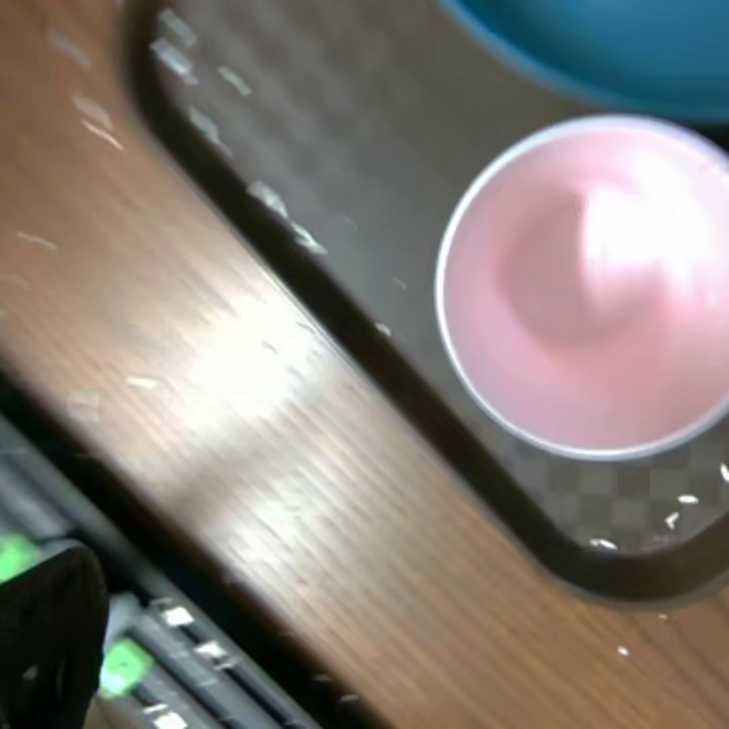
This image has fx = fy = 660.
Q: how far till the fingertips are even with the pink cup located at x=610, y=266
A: 14.8 centimeters
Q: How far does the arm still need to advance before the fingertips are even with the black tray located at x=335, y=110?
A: 18.0 centimeters
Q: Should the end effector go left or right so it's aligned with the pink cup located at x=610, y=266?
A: right
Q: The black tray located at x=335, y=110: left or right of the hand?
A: left
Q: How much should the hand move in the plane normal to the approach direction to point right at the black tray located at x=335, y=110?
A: 3.1 centimeters to the left, 5.5 centimeters up
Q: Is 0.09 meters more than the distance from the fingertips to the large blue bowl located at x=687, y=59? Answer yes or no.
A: no
